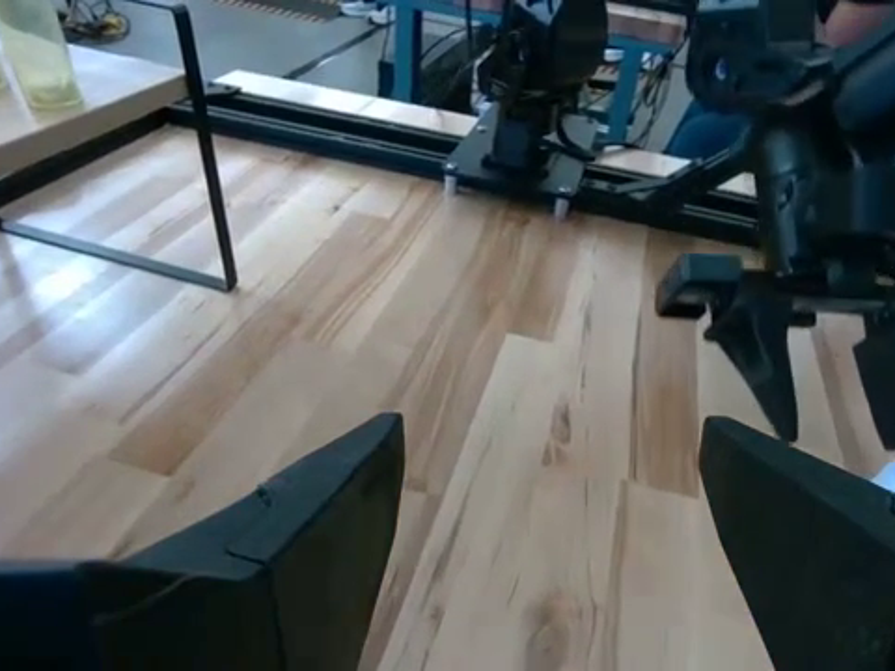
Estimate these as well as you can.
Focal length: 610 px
The bottle at (30, 36) is positioned to the gripper's left.
Along the tool axis, the bottle at (30, 36) sits beyond the tool tip by 0.194m.
